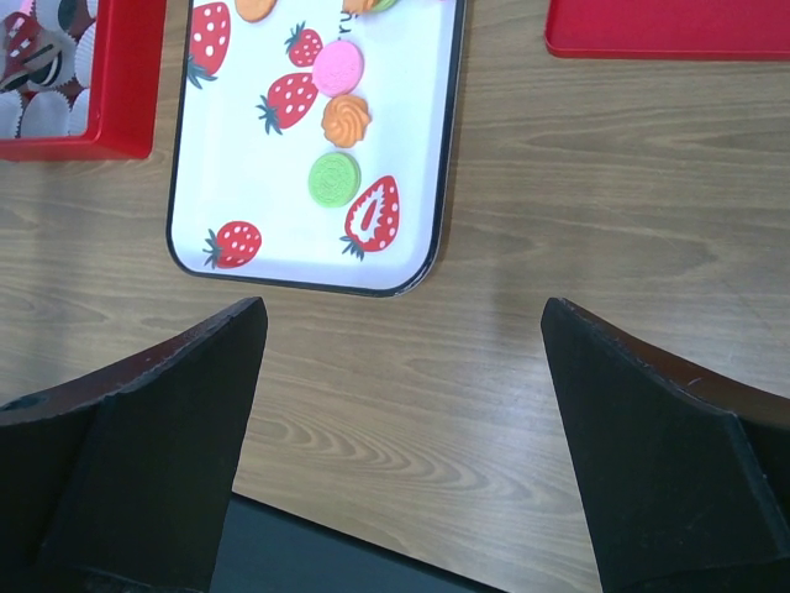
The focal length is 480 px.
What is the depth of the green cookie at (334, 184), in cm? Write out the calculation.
True size ≈ 4.2 cm
Endpoints: (334, 153), (334, 206)
Size in the image = 206 - 153 = 53 px
Depth = focal length · true size / size in the image = 480 · 4.2 / 53 = 38.0 cm
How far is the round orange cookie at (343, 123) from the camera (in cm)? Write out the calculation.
True size ≈ 4.0 cm
Endpoints: (335, 144), (355, 97)
Size in the image = √((355 - 335)² + (144 - 97)²) = 51 px
Depth = focal length · true size / size in the image = 480 · 4.0 / 51 = 37.6 cm
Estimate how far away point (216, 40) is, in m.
0.43
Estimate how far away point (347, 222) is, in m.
0.38
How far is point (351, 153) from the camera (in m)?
0.38
